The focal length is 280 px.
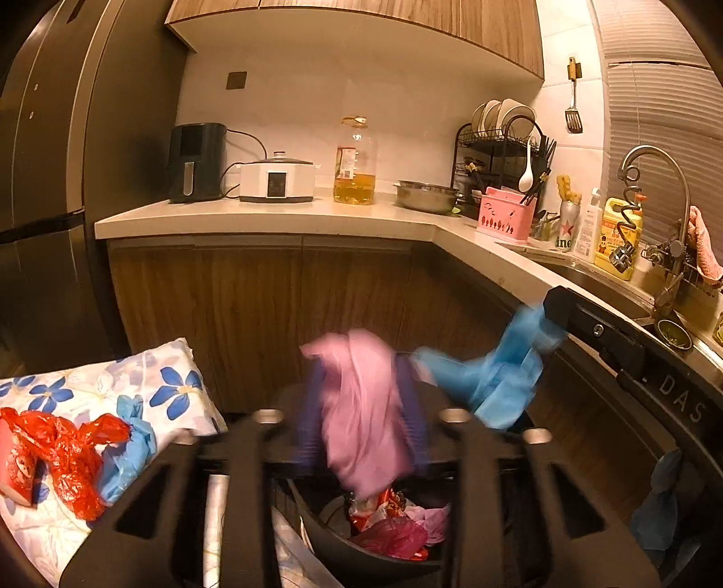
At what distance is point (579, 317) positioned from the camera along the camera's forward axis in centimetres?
9.6

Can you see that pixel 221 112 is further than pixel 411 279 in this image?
Yes

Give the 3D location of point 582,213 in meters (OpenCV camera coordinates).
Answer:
(0.749, -0.276, 0.686)

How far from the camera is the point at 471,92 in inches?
40.72

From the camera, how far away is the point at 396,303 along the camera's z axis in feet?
2.623

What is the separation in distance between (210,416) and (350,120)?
0.993 meters

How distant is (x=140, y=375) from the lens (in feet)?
0.973

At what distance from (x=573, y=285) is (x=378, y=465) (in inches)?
17.34

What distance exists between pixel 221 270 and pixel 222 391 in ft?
1.411

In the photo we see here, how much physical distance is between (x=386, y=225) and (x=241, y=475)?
668 mm

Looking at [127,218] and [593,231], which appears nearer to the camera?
[127,218]

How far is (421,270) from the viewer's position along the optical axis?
764mm

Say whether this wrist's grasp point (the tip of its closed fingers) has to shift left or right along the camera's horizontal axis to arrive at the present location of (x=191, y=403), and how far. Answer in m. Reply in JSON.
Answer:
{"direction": "left", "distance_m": 0.207}

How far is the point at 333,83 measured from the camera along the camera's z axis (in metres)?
0.951

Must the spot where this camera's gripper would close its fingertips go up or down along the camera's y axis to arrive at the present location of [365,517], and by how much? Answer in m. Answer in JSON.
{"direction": "down", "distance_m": 0.271}

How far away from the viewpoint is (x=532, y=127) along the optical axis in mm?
802

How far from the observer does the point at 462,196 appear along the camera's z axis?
3.410 feet

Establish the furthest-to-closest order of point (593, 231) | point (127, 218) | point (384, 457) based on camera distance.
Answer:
1. point (593, 231)
2. point (127, 218)
3. point (384, 457)

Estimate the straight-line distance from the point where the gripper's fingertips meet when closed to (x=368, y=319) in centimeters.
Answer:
67.5

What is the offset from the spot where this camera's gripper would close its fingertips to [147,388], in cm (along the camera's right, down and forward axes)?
(-28.3, 8.9, 14.8)

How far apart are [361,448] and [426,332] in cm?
72.3

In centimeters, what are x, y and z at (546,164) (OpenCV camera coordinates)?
(73.4, -51.5, 83.0)

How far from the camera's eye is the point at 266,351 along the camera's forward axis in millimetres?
787

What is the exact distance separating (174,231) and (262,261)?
0.830 ft

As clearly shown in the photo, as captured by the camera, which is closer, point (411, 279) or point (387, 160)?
point (411, 279)

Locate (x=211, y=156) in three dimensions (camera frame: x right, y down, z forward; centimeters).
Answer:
(-53.7, -50.5, 82.1)

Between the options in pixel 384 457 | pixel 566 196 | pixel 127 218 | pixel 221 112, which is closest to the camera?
pixel 384 457
